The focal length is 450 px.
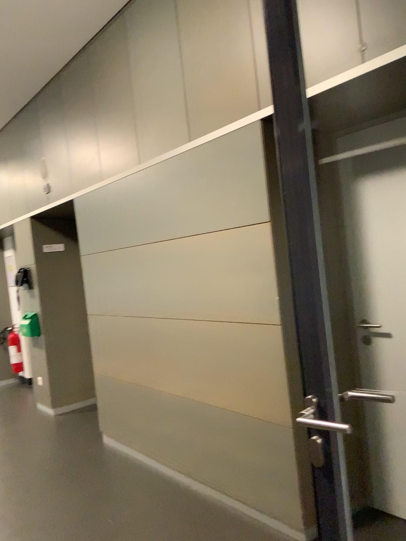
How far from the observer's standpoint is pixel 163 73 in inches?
105

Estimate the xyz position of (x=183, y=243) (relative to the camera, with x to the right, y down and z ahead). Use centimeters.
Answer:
(-12, -15, 267)

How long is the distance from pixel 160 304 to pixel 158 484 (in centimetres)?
118

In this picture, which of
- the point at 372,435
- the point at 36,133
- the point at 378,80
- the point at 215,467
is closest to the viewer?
the point at 378,80

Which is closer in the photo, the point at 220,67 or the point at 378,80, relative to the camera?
the point at 378,80

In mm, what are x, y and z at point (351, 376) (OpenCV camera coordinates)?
(717, 523, 2197)

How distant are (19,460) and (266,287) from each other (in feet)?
8.64

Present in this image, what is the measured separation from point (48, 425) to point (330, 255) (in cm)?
332

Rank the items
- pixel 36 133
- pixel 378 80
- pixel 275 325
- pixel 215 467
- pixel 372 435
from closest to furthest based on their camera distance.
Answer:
1. pixel 378 80
2. pixel 275 325
3. pixel 372 435
4. pixel 215 467
5. pixel 36 133

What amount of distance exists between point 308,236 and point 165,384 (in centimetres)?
213

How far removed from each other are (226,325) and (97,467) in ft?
5.54

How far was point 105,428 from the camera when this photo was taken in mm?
3691

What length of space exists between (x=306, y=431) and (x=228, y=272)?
54.2 inches

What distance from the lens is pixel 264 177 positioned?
2.13 metres

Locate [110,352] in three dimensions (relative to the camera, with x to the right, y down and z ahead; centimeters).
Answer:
(-73, 66, 353)

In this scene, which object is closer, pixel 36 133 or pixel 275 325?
pixel 275 325

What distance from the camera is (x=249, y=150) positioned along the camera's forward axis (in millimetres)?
2195

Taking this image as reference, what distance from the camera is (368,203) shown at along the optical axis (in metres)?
2.27

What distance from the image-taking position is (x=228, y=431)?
2.52 metres

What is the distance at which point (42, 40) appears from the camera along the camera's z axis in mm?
3191

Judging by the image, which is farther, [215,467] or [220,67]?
[215,467]

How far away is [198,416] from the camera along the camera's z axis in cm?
272

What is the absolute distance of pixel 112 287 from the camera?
3389mm
